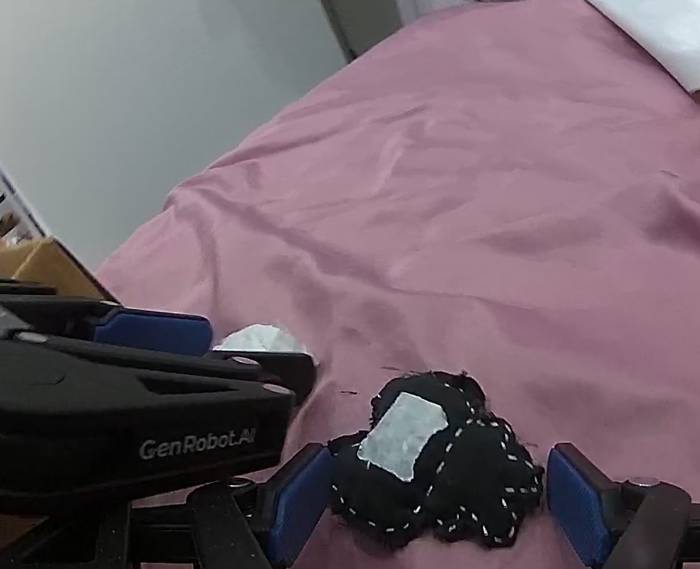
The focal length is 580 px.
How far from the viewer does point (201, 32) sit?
1330 mm

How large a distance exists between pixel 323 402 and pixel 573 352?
90 mm

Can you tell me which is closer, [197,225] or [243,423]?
[243,423]

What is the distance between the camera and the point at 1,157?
112.6cm

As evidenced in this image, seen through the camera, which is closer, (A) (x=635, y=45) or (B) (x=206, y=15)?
(A) (x=635, y=45)

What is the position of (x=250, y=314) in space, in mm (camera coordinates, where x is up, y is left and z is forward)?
(-14, 47, 270)

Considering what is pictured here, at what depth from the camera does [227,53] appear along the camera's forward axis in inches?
54.81

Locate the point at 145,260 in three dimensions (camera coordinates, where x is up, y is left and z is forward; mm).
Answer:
(18, 144, 391)

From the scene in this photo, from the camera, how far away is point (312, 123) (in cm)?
43.5

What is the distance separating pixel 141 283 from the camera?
1.203ft

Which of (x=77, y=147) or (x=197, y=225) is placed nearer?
(x=197, y=225)

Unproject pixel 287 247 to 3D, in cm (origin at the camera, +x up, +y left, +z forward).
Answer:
(1.9, 3.2, 29.6)

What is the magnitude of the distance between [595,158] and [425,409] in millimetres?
171

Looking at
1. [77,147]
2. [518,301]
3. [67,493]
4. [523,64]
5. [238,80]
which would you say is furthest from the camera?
[238,80]

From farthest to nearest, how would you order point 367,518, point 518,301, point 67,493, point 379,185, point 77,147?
point 77,147
point 379,185
point 518,301
point 367,518
point 67,493

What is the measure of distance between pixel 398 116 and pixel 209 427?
0.308 metres

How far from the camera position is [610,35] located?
34.4 centimetres

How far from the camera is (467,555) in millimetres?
132

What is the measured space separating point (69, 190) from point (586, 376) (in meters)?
1.342

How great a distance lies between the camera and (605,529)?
0.287 ft

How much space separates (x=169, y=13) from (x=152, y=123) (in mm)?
275

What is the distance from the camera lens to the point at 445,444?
133 mm

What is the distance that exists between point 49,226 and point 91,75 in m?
0.360
